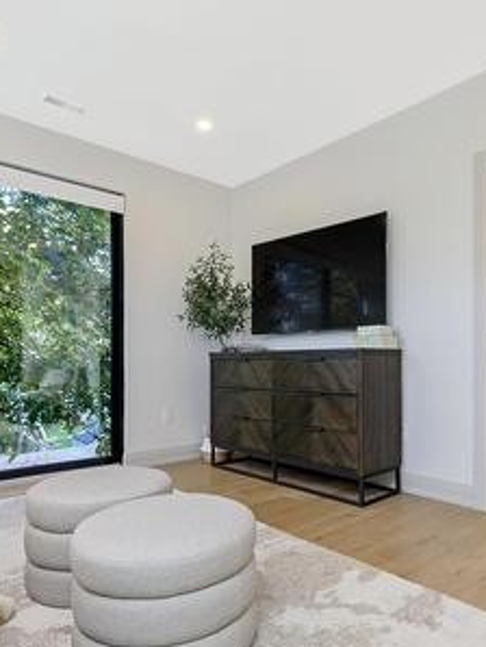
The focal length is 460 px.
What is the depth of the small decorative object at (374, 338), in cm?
302.7
